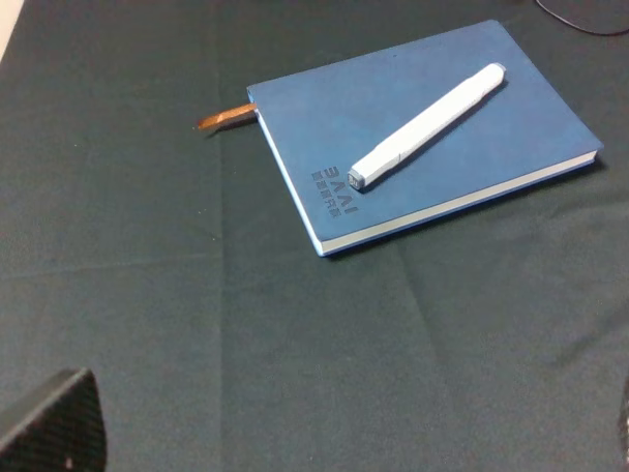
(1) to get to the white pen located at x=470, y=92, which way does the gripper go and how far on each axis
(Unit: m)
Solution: right 0.092; up 0.005; forward 0.346
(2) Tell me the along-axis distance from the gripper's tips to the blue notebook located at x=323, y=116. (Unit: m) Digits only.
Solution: 0.345
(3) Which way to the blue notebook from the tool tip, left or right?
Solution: left
